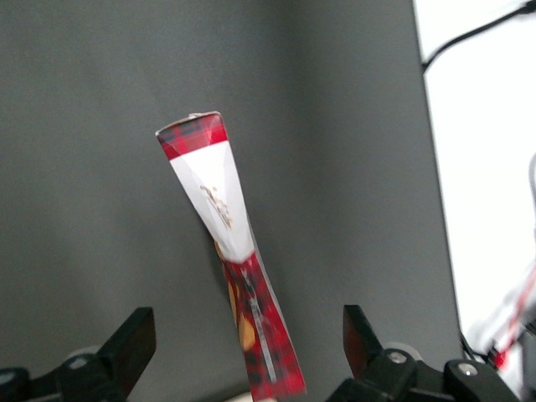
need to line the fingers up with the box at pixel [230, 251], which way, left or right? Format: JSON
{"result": "left"}
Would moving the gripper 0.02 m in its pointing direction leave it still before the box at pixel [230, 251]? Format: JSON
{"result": true}
